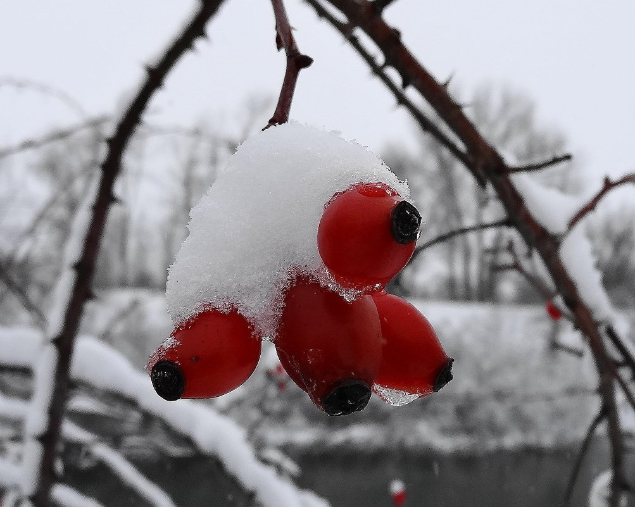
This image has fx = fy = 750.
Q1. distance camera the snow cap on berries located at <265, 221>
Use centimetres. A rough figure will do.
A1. 10cm

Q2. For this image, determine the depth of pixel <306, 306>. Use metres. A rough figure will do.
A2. 0.09m

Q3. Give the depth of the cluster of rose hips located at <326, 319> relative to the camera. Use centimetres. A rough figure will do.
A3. 9cm

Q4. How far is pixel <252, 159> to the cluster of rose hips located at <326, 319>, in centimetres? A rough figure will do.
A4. 2cm

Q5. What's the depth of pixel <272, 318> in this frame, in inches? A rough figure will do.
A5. 4in

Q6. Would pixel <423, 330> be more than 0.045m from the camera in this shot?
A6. Yes

